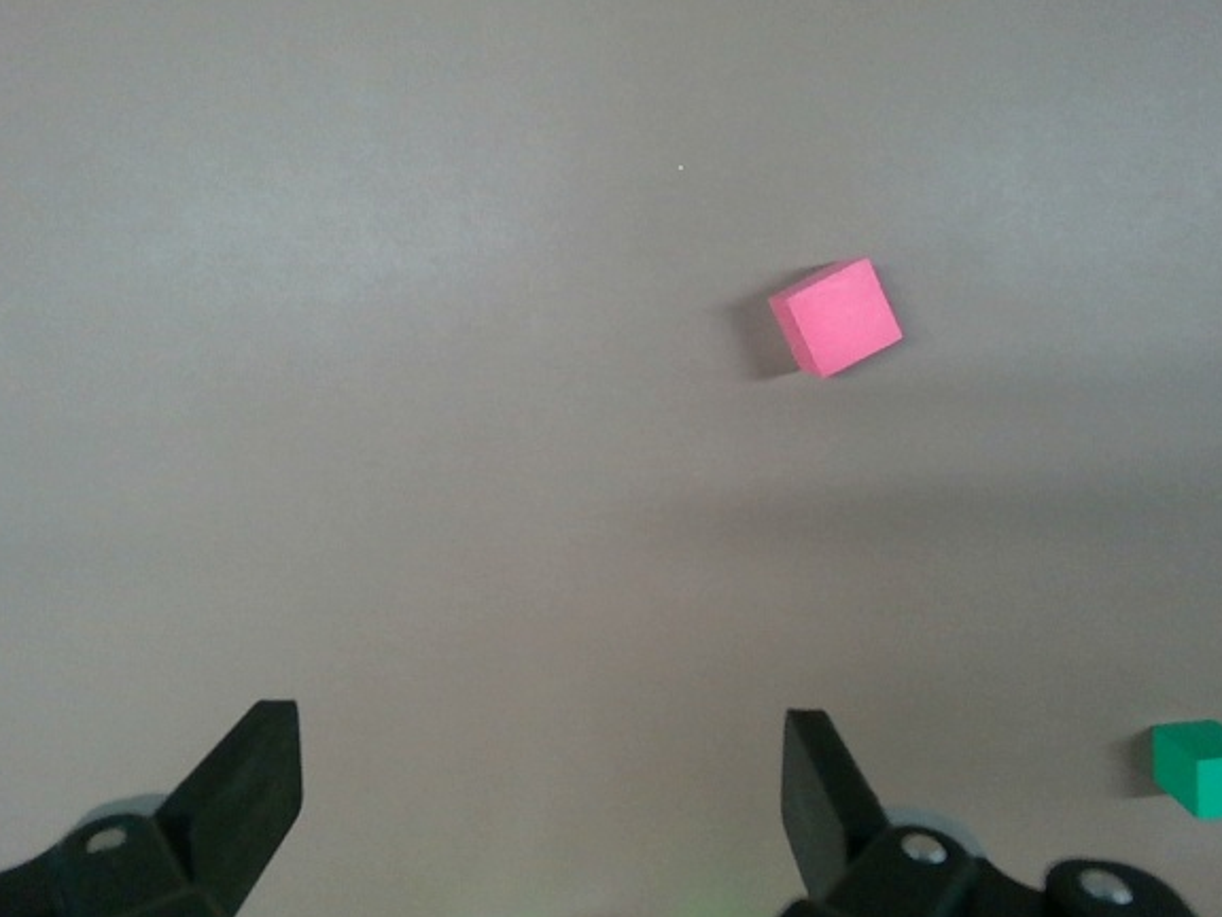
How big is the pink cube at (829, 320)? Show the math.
Actual span ~ 7.0 cm
Edge pixels: (787, 341), (884, 293)
Apparent span = sqrt((884 - 787)**2 + (341 - 293)**2) = 108 px
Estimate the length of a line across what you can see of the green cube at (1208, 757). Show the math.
Actual span ~ 7.2 cm
Edge pixels: (1206, 720), (1213, 817)
Apparent span = sqrt((1213 - 1206)**2 + (817 - 720)**2) = 97 px
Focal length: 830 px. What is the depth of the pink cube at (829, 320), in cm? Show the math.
Distance from the camera = focal length * actual span / apparent span = 830 * 7.0 / 108 = 53.8 cm
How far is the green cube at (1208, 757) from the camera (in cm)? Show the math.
Distance from the camera = focal length * actual span / apparent span = 830 * 7.2 / 97 = 61.6 cm
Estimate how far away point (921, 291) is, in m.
0.59
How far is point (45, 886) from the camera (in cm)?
10.1
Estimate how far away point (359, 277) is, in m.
0.59
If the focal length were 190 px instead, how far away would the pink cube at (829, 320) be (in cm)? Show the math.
Distance from the camera = focal length * actual span / apparent span = 190 * 7.0 / 108 = 12.3 cm
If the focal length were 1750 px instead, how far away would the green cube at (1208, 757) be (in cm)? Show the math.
Distance from the camera = focal length * actual span / apparent span = 1750 * 7.2 / 97 = 129.9 cm
